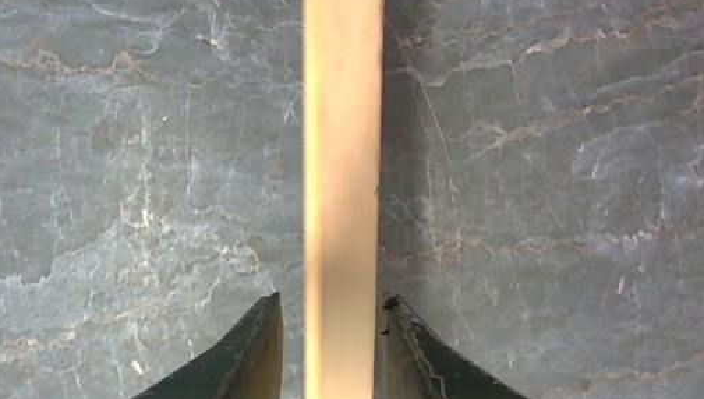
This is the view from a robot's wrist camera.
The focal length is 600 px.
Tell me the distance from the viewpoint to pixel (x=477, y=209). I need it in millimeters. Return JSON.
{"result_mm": 184}

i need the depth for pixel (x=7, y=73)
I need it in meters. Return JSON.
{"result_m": 0.179}

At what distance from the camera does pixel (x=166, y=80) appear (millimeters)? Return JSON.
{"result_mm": 179}

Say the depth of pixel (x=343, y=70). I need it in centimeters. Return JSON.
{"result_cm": 14.1}

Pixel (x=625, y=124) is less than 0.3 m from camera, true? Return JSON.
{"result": true}

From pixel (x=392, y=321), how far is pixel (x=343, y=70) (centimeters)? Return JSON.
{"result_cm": 5.8}

